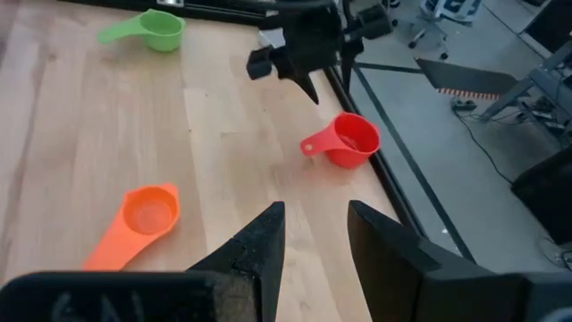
Cutting a strip off one side of this photo to lose the red cup near (346,152) but keep the orange cup near (146,219), which side should I cut, right or left?
A. right B. left
A
Sliding the camera sideways to centre the orange cup near (146,219), which way should it move, right or left?
A. left B. right
A
